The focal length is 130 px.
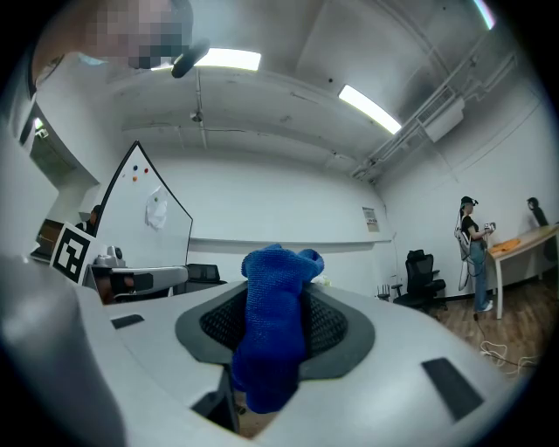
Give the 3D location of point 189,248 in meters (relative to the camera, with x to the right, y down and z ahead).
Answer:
(-1.131, 0.381, 1.475)

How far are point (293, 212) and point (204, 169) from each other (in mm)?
1528

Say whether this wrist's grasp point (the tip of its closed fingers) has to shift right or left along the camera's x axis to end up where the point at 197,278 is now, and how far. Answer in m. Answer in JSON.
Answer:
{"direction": "left", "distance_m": 0.745}

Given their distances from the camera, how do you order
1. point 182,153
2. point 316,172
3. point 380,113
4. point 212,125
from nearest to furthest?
point 380,113 → point 212,125 → point 182,153 → point 316,172

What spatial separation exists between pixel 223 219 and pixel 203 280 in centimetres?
80.6

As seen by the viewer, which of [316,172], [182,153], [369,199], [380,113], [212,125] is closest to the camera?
[380,113]

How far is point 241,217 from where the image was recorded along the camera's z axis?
171.2 centimetres

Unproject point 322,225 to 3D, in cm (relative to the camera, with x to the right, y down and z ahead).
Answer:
(70.8, 11.2, 203.7)

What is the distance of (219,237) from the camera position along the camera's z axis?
154.0 cm

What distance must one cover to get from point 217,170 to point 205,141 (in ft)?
1.94

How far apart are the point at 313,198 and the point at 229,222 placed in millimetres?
1400

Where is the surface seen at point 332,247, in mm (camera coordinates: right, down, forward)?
(918, 493, 2118)

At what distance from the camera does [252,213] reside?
178.1 centimetres

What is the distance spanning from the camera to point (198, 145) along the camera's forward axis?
1.92m

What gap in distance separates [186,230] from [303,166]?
2.23m

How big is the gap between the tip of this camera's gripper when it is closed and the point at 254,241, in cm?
159.2

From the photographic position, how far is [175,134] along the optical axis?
161.1 cm

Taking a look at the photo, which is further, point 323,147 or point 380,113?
point 323,147

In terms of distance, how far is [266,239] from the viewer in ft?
5.56

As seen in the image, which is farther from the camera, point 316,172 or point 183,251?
point 316,172

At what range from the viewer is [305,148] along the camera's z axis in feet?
7.30

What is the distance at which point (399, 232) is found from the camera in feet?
7.63

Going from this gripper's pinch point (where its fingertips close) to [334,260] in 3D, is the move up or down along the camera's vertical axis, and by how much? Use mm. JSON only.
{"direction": "down", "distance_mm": 649}

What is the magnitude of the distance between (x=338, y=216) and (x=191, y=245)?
91.48 inches

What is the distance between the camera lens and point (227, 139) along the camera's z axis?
6.354ft

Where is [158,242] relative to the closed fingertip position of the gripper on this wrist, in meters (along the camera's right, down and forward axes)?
(-0.862, 0.119, 0.642)

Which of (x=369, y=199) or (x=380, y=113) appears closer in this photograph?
(x=380, y=113)
